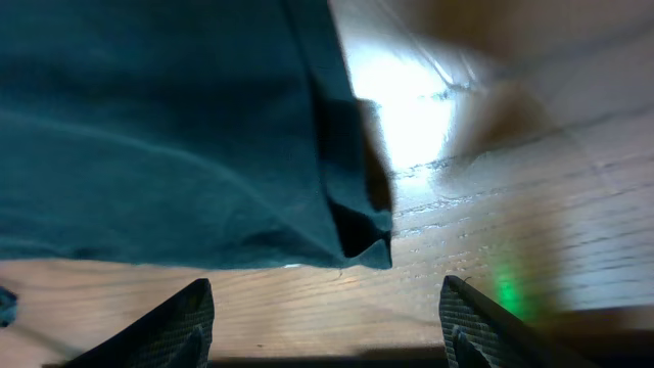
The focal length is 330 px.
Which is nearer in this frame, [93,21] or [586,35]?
[586,35]

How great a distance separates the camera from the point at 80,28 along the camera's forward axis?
9.8 centimetres

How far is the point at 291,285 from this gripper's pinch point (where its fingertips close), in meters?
0.083

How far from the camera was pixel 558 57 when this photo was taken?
2.98 inches

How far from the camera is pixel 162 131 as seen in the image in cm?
11.3

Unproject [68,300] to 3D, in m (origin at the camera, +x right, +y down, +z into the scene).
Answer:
(-0.215, 0.099, 0.276)

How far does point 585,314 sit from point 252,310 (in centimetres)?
17.0

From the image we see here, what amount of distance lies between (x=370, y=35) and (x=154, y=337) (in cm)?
8.3

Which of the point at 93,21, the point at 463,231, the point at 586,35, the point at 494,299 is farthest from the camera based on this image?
the point at 494,299

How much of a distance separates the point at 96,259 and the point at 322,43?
199 millimetres

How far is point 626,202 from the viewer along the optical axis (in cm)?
9.7

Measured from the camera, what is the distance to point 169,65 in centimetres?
10.1

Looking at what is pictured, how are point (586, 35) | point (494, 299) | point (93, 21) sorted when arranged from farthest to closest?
1. point (494, 299)
2. point (93, 21)
3. point (586, 35)

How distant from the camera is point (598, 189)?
0.096 m

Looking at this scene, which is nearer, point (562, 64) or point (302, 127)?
point (562, 64)

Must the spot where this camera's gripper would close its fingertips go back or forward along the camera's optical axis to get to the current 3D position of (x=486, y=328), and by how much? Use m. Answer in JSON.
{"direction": "back", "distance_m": 0.028}

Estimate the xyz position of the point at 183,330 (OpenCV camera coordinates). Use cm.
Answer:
(-3.3, 3.5, 7.7)

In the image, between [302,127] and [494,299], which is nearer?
[302,127]

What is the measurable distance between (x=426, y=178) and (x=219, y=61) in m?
0.073

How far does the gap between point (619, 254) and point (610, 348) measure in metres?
0.070

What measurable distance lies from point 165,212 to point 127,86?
0.061 meters

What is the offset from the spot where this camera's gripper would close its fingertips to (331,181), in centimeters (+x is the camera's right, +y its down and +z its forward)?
(0.3, -3.5, 1.8)

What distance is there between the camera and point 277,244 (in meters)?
0.144

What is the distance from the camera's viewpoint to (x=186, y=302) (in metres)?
0.079

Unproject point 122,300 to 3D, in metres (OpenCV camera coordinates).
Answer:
(-0.151, 0.088, 0.246)

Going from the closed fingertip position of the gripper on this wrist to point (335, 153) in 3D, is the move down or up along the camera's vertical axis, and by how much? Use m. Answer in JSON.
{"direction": "up", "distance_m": 0.044}

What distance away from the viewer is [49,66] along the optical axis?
0.362ft
